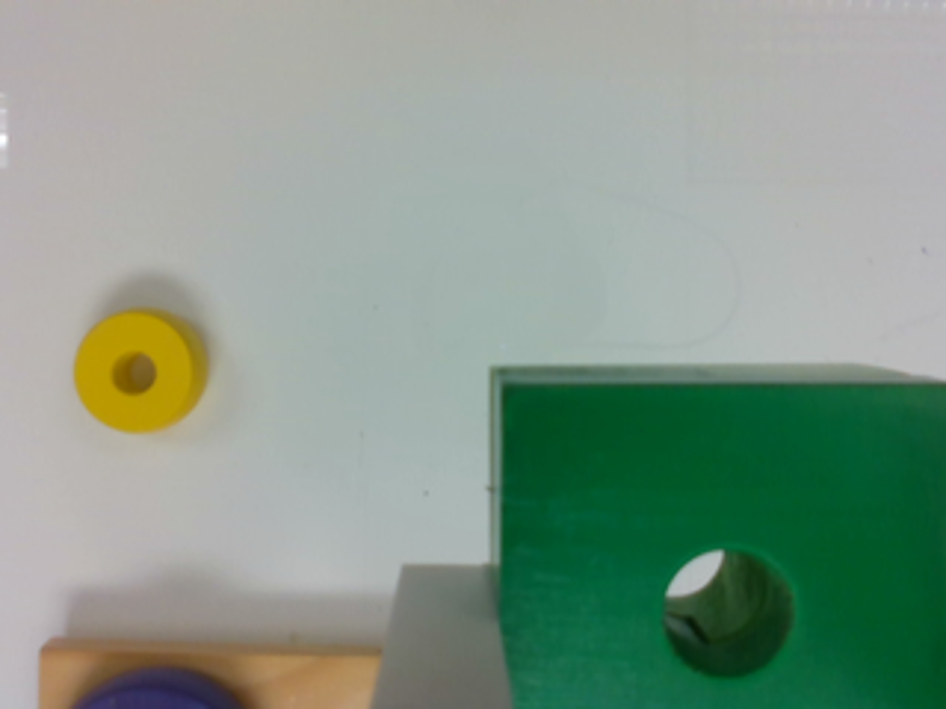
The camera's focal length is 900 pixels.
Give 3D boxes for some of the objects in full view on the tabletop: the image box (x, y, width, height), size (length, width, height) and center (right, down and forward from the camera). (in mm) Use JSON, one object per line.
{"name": "yellow ring", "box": [74, 310, 133, 121], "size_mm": [46, 44, 18], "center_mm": [-126, 7, 351]}

